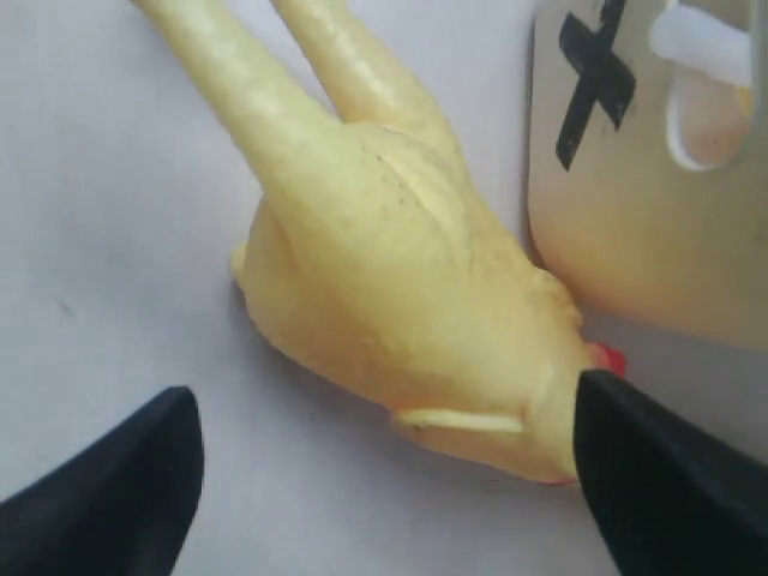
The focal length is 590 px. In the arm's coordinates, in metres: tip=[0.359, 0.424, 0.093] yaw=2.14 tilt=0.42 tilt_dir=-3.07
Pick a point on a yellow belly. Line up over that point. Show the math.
Yellow belly: at (396, 301)
Where the gripper would land: (354, 389)
Error right in the image ≈ 0.005 m
Error up in the image ≈ 0.024 m
Image right, in the arm's axes = (cos(yaw), sin(yaw)) = (cos(2.14), sin(2.14)) = (-0.539, 0.842)
Image up, in the arm's axes = (-sin(yaw), cos(yaw)) = (-0.842, -0.539)
Move = error right × image right + error up × image up = 0.005 × (-0.539, 0.842) + 0.024 × (-0.842, -0.539) = (-0.023, -0.009) m
New position = tip + move = (0.359, 0.424) + (-0.023, -0.009) = (0.336, 0.415) m
Distance to move = √((-0.023)² + (-0.009)²) = 0.025 m
Lined up before the move (within 0.02 m)? 0.025 ≥ 0.02, so no
